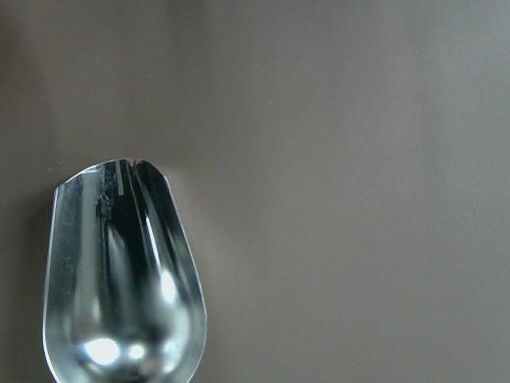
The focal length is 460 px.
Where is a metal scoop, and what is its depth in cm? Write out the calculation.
Pixel: (125, 327)
Edges: (46, 277), (197, 277)
Size in pixels = 197 − 46 = 151 px
True size ≈ 9.1 cm
Depth = focal length × true size ÷ size in pixels = 460 × 9.1 ÷ 151 = 27.7 cm
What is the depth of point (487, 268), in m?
0.31
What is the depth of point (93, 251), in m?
0.29
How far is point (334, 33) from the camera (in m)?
0.30
